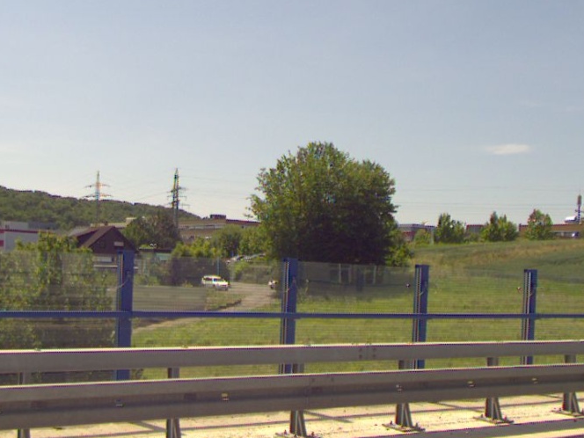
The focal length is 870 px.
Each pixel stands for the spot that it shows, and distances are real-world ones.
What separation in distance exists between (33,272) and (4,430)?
32.0 meters

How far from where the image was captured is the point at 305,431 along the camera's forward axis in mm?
7780

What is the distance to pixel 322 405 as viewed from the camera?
29.4ft

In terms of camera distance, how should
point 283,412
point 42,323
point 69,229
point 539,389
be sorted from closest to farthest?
point 283,412 < point 539,389 < point 42,323 < point 69,229

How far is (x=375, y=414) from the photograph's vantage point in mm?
8735

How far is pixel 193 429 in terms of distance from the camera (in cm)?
749

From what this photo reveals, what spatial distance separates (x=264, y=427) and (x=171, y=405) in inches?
45.0

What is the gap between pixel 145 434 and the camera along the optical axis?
710 cm

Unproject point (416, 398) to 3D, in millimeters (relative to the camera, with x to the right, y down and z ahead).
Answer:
(1368, 1949, 9874)

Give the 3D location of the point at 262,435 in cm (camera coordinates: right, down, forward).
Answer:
(-27, 179, 738)

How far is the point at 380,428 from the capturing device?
817 centimetres

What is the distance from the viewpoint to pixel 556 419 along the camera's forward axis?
926cm

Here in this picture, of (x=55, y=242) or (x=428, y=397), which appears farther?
(x=55, y=242)

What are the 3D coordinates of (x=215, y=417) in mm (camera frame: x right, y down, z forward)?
(-736, 1794, 8020)

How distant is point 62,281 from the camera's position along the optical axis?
132 feet

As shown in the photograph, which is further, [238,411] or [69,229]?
[69,229]

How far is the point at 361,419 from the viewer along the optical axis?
8503 mm

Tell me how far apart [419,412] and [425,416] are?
0.43ft

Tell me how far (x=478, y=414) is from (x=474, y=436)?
37.3 inches

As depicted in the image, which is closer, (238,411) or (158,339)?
(158,339)

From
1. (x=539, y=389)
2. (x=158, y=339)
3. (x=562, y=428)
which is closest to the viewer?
(x=158, y=339)

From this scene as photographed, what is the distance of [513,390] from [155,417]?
5.08 meters

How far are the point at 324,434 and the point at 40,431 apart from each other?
2.50m
